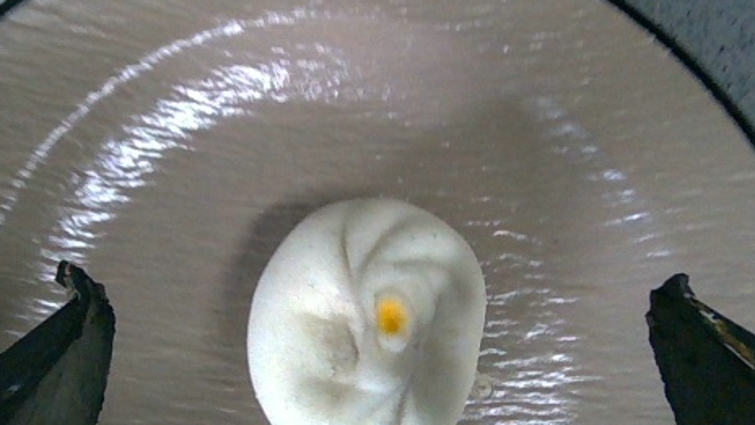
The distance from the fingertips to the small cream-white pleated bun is 2.6 centimeters.
